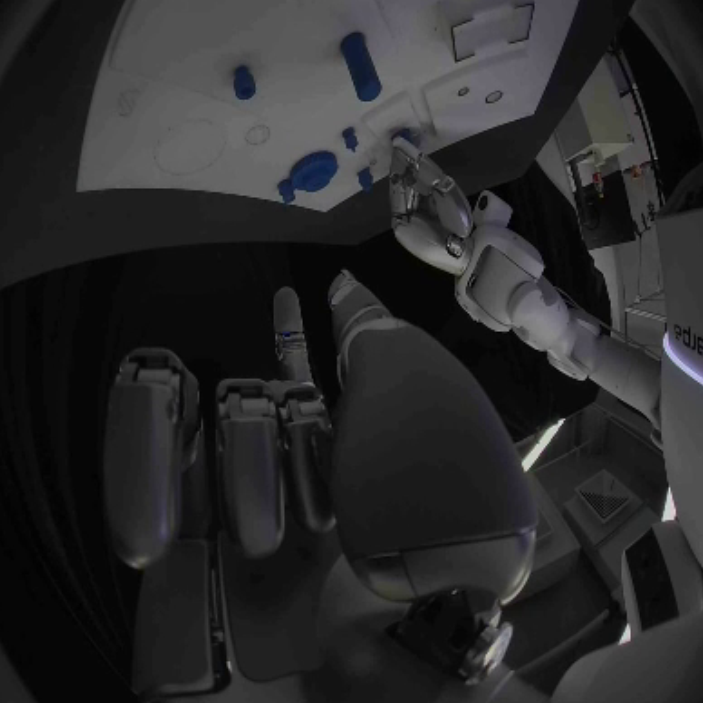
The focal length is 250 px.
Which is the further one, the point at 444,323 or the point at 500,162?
the point at 444,323

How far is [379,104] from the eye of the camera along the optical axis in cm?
19.6

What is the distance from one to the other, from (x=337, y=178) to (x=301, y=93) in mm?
200

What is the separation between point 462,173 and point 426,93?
335 mm

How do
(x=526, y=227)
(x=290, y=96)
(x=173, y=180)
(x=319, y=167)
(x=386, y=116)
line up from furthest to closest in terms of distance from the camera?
(x=526, y=227) → (x=319, y=167) → (x=386, y=116) → (x=173, y=180) → (x=290, y=96)

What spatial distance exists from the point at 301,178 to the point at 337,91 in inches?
4.85

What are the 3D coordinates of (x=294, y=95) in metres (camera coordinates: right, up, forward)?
(-0.041, 0.153, 0.139)

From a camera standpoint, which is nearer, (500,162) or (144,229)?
(144,229)

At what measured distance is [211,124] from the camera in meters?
0.142

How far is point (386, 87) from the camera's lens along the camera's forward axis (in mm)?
174

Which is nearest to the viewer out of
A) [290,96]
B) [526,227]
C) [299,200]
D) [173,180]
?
[290,96]

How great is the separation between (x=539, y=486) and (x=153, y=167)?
3.206 metres

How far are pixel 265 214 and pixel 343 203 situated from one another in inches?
6.33

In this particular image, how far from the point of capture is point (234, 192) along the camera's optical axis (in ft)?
0.831

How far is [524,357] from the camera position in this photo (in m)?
1.056

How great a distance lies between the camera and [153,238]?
24.4 cm

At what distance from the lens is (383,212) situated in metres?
0.601

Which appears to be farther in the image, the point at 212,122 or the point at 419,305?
the point at 419,305

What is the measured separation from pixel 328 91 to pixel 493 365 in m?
1.174

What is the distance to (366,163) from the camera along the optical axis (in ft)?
1.032

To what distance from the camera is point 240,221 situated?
0.339m

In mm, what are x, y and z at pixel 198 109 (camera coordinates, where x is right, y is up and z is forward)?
(-111, 143, 122)

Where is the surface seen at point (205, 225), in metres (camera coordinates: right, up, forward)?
(-0.209, 0.147, 0.294)
